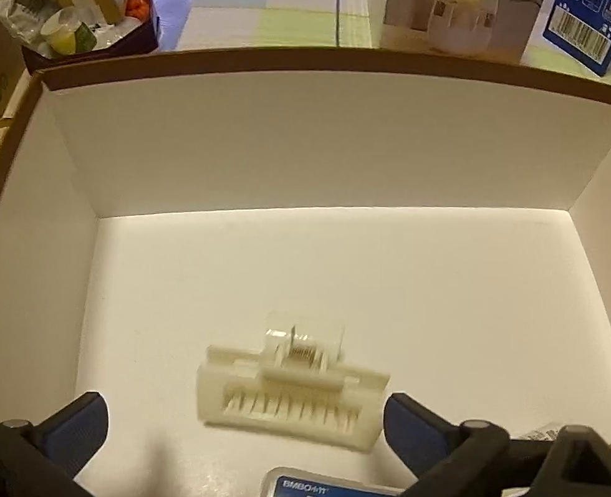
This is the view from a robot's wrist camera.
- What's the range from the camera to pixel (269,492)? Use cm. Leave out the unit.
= 16.5
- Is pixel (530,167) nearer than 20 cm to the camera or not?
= no
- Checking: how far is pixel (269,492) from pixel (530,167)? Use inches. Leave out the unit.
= 9.1
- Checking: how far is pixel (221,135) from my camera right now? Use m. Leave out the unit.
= 0.220
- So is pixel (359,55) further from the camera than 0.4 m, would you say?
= no
